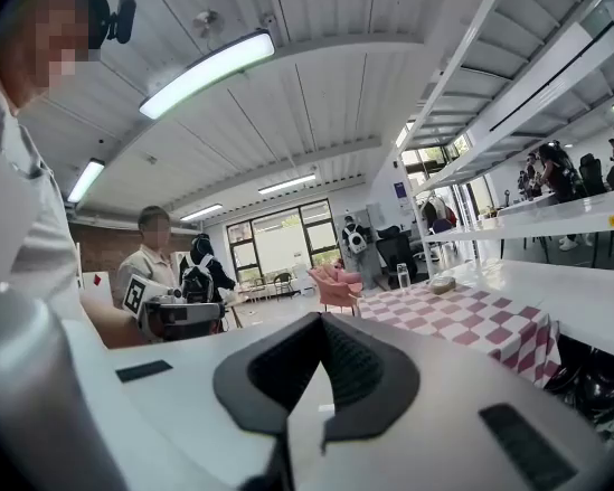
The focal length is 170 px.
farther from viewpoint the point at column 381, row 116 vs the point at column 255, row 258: The point at column 255, row 258
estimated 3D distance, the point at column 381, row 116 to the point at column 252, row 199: 12.8 feet
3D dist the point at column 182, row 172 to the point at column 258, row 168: 4.6 feet
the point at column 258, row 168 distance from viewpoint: 9.9 feet
